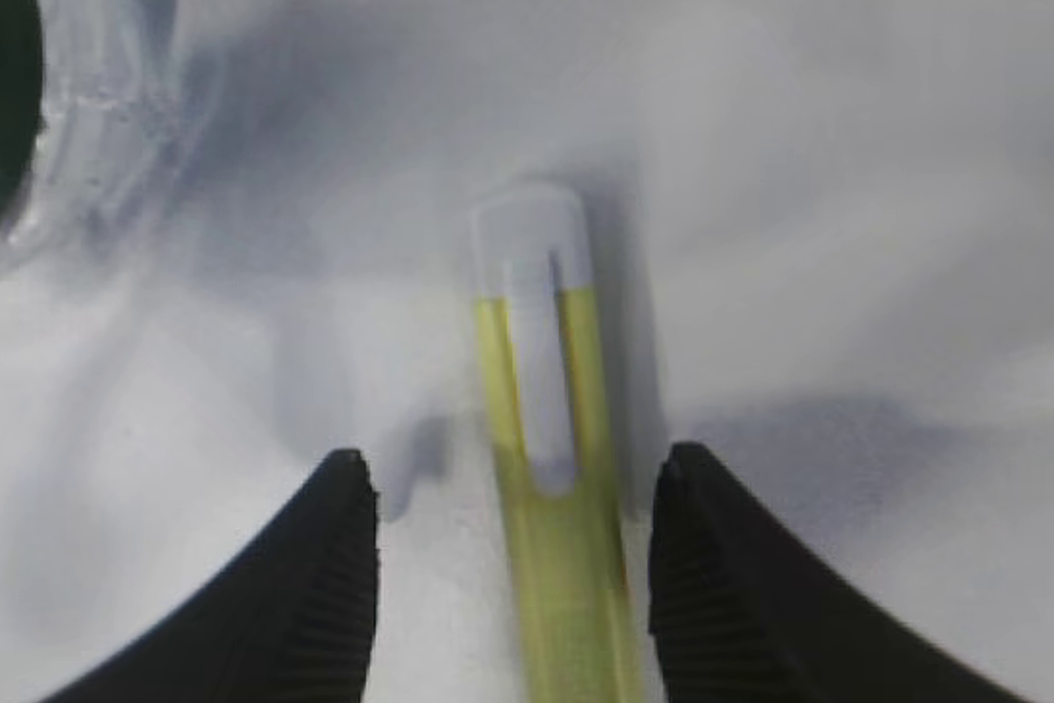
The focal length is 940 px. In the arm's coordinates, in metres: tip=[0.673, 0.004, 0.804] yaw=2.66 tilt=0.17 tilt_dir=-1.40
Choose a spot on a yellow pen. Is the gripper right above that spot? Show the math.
Yellow pen: pixel (552, 507)
Spot straight below the gripper: (507, 474)
Gap right in the picture ≈ 0.006 m
Gap up in the picture ≈ -0.003 m
Picture right, in the arm's axes = (cos(yaw), sin(yaw)) = (cos(2.66), sin(2.66)) = (-0.886, 0.463)
Picture up, in the arm's axes = (-sin(yaw), cos(yaw)) = (-0.463, -0.886)
Move = gap right · picture right + gap up · picture up = 0.006 · (-0.886, 0.463) + (-0.003) · (-0.463, -0.886) = (-0.004, 0.005) m
New position = tip + move = (0.673, 0.004) + (-0.004, 0.005) = (0.669, 0.009) m
Length of the move = √((-0.004)² + 0.005²) = 0.006 m
Lined up (within 0.02 m)? 0.006 < 0.02, so yes
